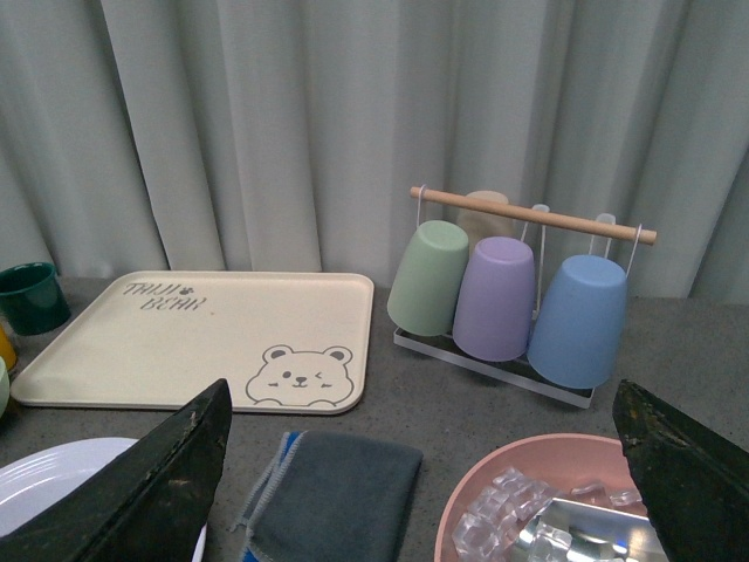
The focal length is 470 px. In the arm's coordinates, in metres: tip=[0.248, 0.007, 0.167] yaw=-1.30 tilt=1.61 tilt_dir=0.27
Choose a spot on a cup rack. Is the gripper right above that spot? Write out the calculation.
Cup rack: pixel (516, 371)
Going straight down, the gripper lands: below the picture
Error right in the picture ≈ 0.135 m
Error up in the picture ≈ 0.322 m
Picture right, in the arm's axes = (cos(yaw), sin(yaw)) = (cos(-1.30), sin(-1.30)) = (0.267, -0.964)
Picture up, in the arm's axes = (-sin(yaw), cos(yaw)) = (0.964, 0.267)
Move = error right * picture right + error up * picture up = 0.135 * (0.267, -0.964) + 0.322 * (0.964, 0.267) = (0.346, -0.044) m
Target = tip + move = (0.248, 0.007) + (0.346, -0.044) = (0.594, -0.037) m
Length of the move = sqrt(0.346^2 + (-0.044)^2) = 0.349 m
Lined up (within 0.02 m)? 0.349 >= 0.02, so no
